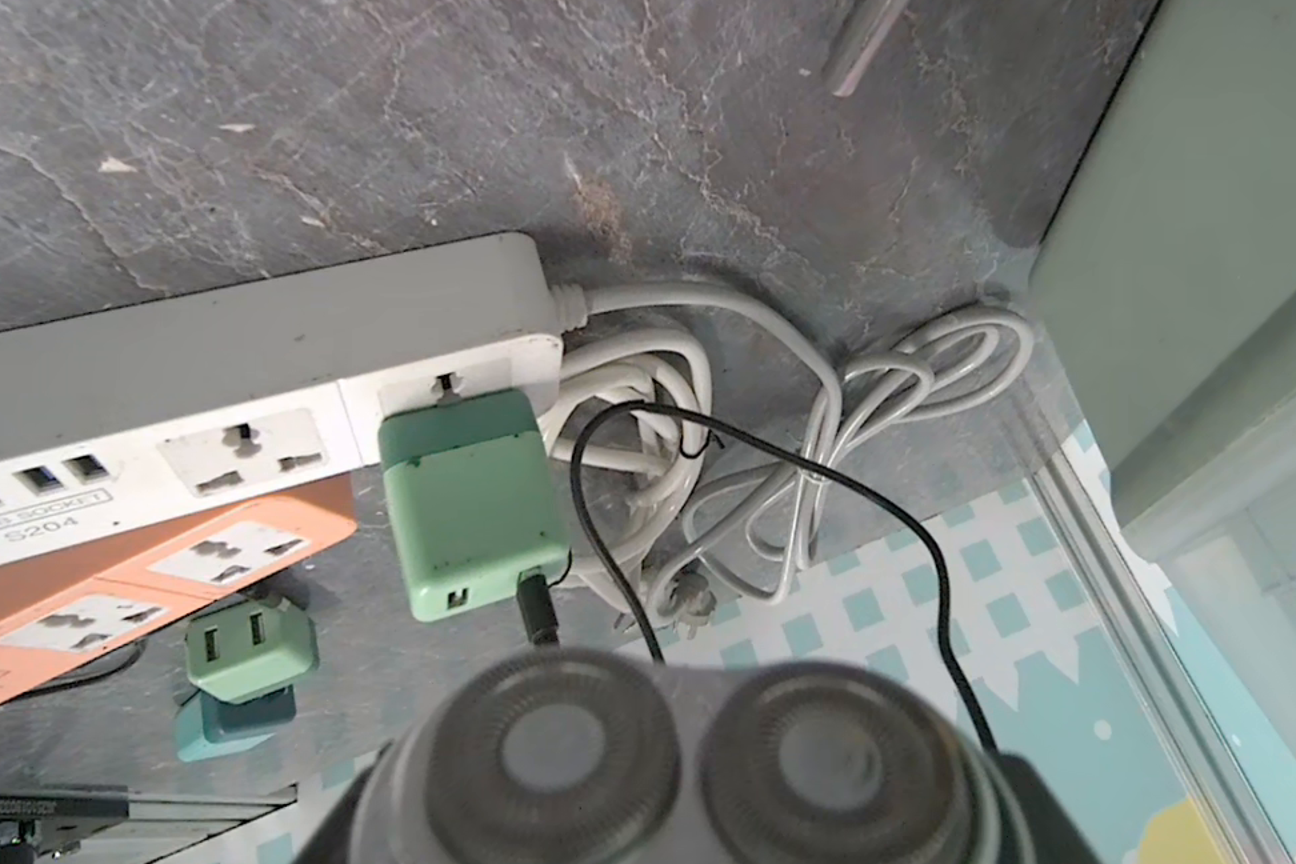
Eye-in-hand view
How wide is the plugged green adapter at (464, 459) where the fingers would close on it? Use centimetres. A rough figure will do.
4 centimetres.

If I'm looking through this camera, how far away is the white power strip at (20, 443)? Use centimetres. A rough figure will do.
19 centimetres.

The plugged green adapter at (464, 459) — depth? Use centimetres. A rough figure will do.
23 centimetres.

